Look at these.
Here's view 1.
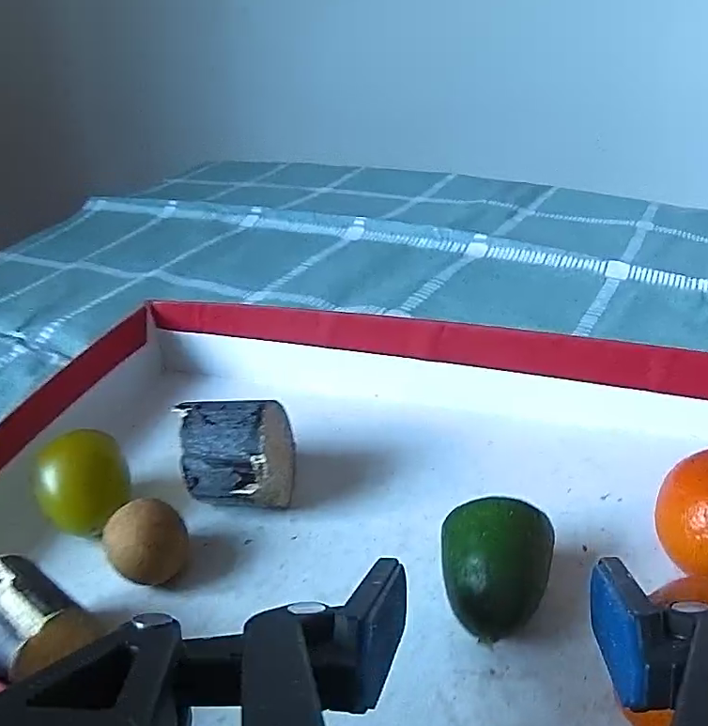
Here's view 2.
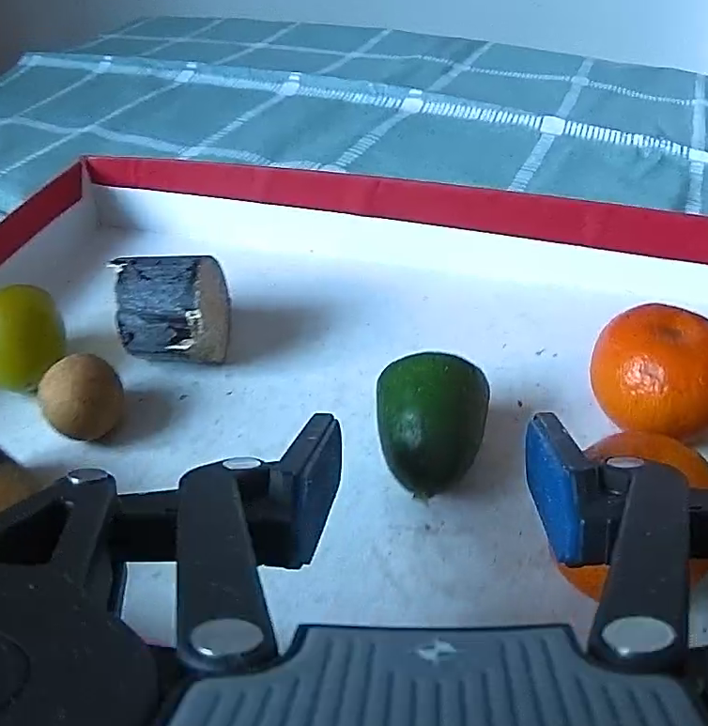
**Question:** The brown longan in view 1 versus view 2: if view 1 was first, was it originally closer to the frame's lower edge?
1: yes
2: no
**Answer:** 1

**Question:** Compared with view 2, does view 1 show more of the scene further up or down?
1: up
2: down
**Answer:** 1

